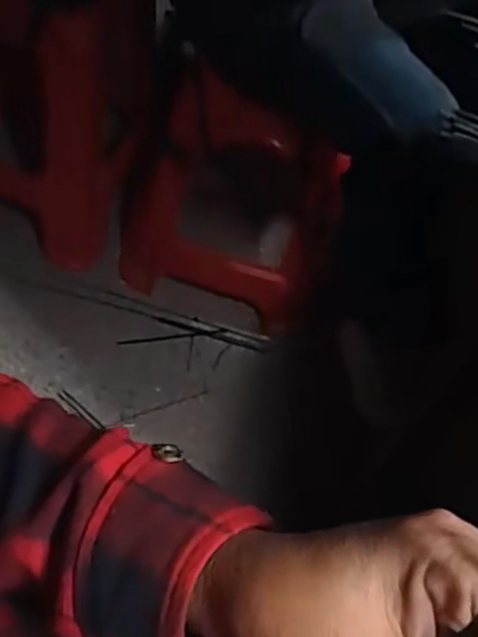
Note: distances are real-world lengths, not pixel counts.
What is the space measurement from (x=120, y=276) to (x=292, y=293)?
0.384 meters

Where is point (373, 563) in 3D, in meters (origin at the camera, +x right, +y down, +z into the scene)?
(0.038, 0.071, 0.213)

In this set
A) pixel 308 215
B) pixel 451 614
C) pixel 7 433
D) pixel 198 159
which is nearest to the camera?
pixel 451 614

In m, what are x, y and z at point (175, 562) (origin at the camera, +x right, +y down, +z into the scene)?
(-0.022, 0.082, 0.244)

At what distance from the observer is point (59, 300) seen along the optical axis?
5.188 ft

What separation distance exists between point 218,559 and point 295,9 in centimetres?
96.2

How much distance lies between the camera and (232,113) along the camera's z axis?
4.395 ft

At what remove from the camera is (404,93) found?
0.990 m

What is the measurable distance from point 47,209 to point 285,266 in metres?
0.565

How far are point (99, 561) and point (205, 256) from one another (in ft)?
4.116

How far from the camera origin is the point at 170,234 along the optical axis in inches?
60.08

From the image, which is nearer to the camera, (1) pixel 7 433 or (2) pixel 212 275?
(1) pixel 7 433

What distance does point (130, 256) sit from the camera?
1.578 meters

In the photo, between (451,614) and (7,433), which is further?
(7,433)

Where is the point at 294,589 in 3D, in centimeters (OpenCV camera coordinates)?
(1.6, 8.0, 21.7)

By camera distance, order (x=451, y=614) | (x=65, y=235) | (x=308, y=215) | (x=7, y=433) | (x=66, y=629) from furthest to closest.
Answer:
1. (x=65, y=235)
2. (x=308, y=215)
3. (x=7, y=433)
4. (x=66, y=629)
5. (x=451, y=614)

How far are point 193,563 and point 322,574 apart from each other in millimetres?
48

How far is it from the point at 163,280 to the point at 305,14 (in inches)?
25.09

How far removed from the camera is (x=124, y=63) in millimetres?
1527

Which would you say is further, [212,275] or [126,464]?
[212,275]

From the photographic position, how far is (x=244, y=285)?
1501mm

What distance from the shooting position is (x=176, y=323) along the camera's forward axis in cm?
151.9

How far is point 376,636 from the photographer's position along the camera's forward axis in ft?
0.673
